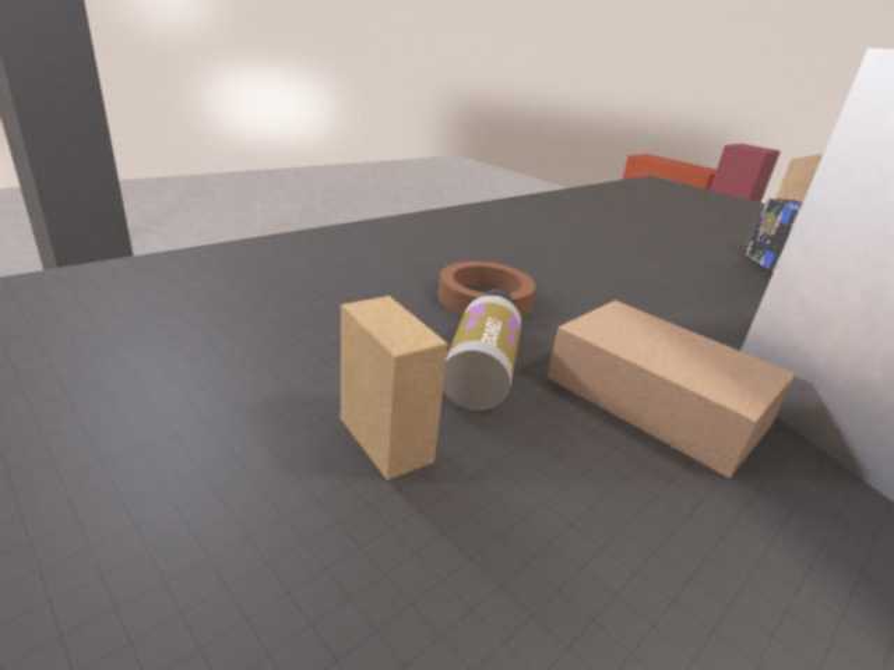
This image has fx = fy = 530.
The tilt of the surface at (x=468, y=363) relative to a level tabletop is 90°.
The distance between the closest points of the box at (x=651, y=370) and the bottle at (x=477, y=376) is 0.03 m.
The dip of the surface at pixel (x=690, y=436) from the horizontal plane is 90°.
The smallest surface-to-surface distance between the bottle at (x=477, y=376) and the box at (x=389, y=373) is 0.04 m.
